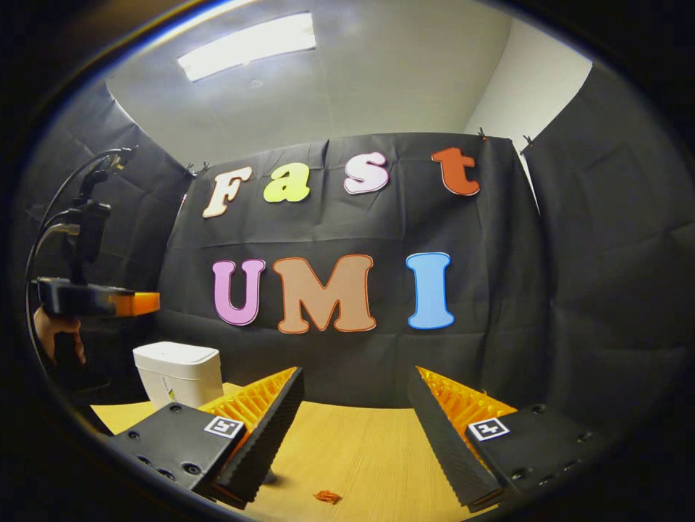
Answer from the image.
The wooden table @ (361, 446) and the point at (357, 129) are 251.7 centimeters apart.
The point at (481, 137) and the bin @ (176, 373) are 159.0 centimeters apart.
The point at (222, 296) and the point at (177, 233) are 65.9 centimeters apart.
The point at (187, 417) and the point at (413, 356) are 73.9 centimeters apart.
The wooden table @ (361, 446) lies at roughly 42.9 centimeters from the camera.
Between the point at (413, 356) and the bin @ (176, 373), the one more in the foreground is the bin @ (176, 373).
